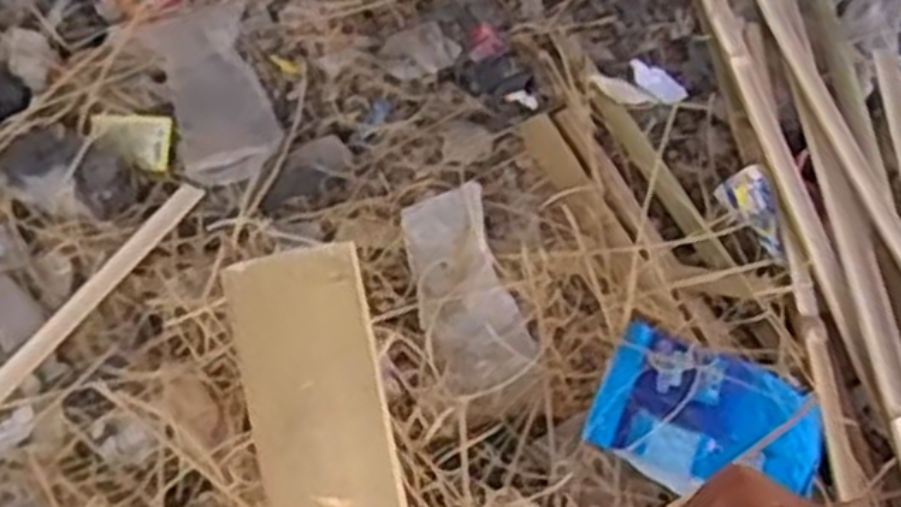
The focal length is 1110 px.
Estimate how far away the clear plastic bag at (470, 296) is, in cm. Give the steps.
Edges: (429, 197), (505, 407)
True size ≈ 21.3 cm
Size in pixels = √((505 - 429)² + (407 - 197)²) = 223 px
Distance from the camera = focal length · true size / size in pixels = 1110 · 21.3 / 223 = 106.0 cm
